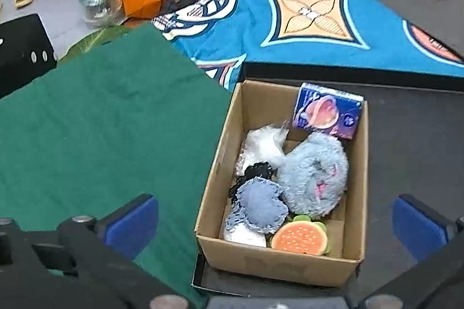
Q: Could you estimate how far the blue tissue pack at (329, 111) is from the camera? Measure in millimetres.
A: The blue tissue pack at (329, 111) sits about 388 millimetres away.
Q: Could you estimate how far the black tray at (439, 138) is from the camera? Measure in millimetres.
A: The black tray at (439, 138) sits about 476 millimetres away.
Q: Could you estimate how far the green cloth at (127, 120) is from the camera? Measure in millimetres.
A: The green cloth at (127, 120) sits about 502 millimetres away.
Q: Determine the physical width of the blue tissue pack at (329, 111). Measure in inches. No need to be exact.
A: About 3 inches.
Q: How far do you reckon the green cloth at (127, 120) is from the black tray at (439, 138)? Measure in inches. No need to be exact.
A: roughly 18 inches
